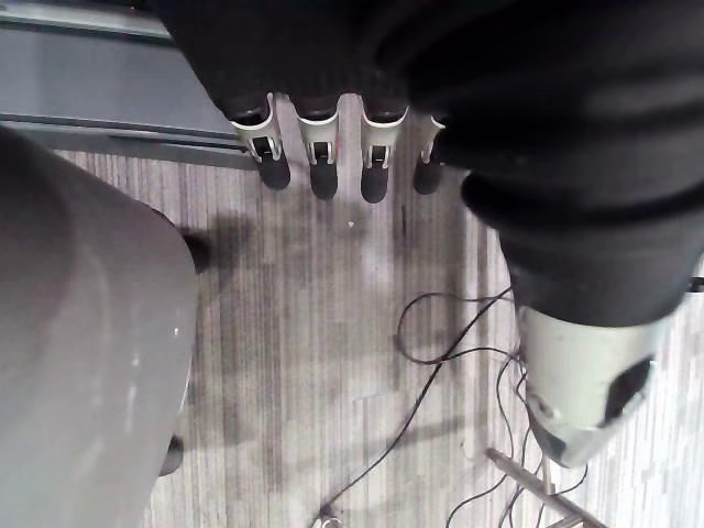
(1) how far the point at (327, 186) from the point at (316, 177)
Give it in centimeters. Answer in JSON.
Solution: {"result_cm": 0.9}
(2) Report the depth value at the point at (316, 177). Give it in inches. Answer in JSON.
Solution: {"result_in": 6.3}
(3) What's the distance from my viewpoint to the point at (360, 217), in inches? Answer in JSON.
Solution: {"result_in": 25.8}
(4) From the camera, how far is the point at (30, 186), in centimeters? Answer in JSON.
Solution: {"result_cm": 12.2}
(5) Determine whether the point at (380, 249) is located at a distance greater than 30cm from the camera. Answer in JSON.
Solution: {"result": true}
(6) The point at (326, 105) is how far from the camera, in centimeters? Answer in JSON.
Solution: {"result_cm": 11.2}
